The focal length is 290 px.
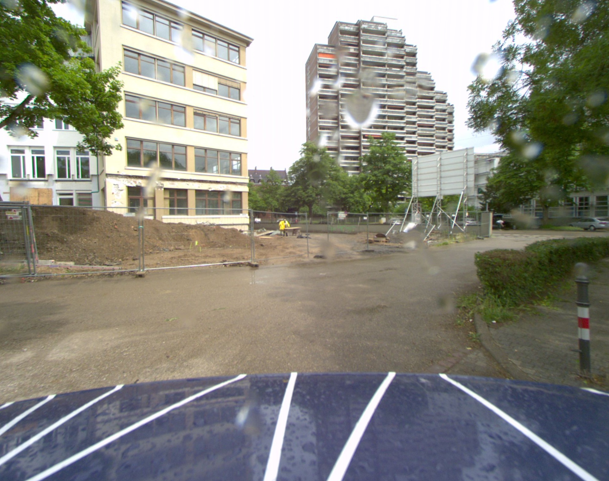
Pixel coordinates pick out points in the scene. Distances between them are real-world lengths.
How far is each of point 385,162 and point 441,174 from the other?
37.6 feet

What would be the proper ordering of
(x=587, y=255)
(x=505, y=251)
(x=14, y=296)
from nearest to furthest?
(x=14, y=296) < (x=587, y=255) < (x=505, y=251)

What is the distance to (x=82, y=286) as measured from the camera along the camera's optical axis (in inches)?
300

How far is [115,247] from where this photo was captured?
12249 mm

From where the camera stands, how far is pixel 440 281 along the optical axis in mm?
8451

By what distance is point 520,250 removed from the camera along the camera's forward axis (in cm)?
1626

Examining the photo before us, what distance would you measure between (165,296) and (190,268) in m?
3.84

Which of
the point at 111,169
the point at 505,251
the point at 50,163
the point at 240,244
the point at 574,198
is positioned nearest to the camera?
the point at 505,251

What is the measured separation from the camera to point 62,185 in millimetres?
26993

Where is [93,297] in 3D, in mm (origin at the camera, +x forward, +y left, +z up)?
(6590, 4885, -1305)

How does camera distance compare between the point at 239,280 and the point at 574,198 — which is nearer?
the point at 239,280

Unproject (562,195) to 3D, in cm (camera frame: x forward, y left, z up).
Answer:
(3513, -3032, 531)

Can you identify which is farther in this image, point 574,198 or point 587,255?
point 574,198

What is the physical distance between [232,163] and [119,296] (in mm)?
25548

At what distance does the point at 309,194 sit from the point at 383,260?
95.2 ft

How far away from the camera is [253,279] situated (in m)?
8.57

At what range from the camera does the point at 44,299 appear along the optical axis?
247 inches

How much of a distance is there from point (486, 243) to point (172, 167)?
3066 cm

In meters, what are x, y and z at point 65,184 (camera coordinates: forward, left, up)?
(27.10, 23.21, 5.47)

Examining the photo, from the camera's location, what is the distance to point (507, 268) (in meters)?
5.14

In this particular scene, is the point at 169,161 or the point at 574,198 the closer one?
the point at 169,161

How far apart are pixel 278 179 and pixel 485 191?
37310 millimetres

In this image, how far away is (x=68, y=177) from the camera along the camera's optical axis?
27.1m
